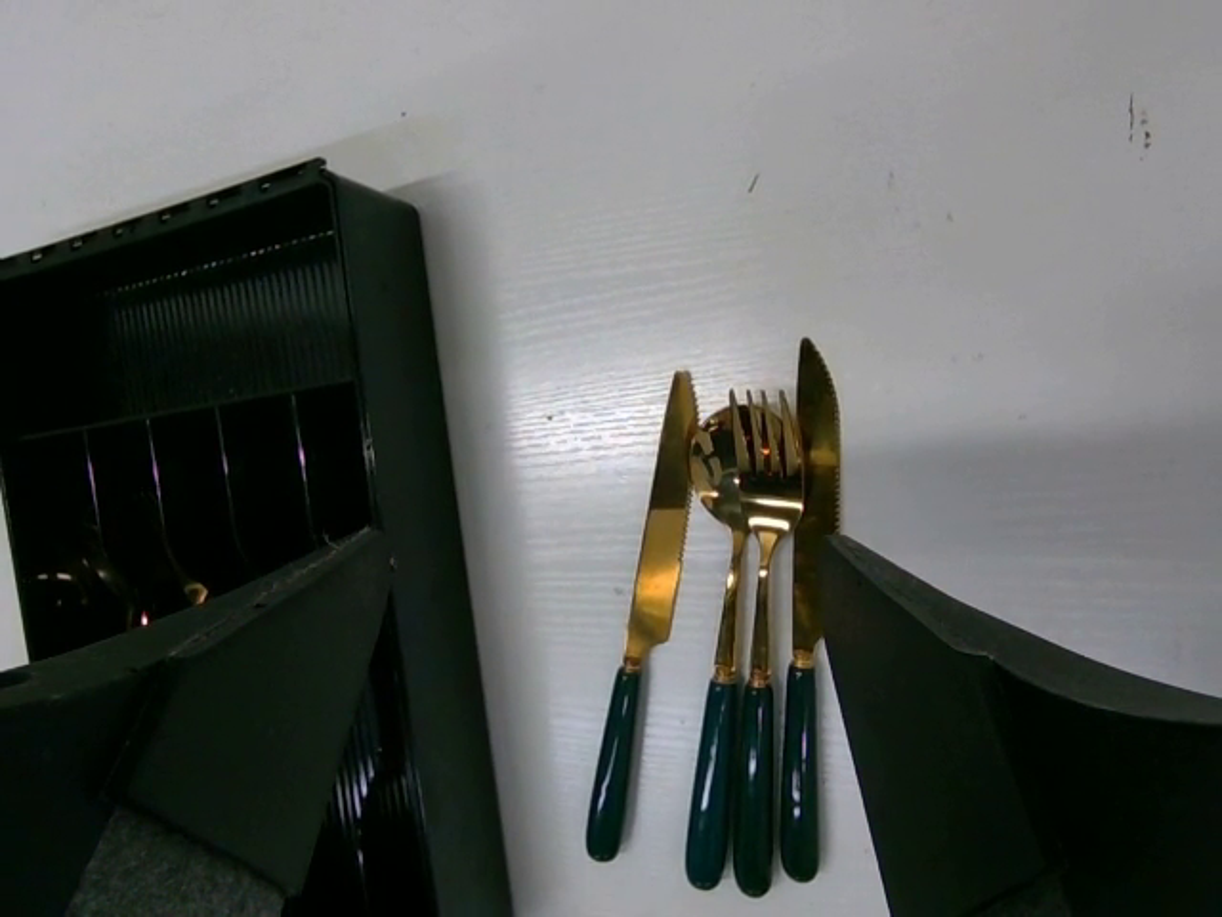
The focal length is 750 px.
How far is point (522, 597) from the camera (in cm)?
31.1
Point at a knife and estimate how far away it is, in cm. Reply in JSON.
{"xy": [659, 564], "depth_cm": 28.8}
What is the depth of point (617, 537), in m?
0.29
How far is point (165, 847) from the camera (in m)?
0.08
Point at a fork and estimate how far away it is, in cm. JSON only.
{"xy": [770, 488], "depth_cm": 26.1}
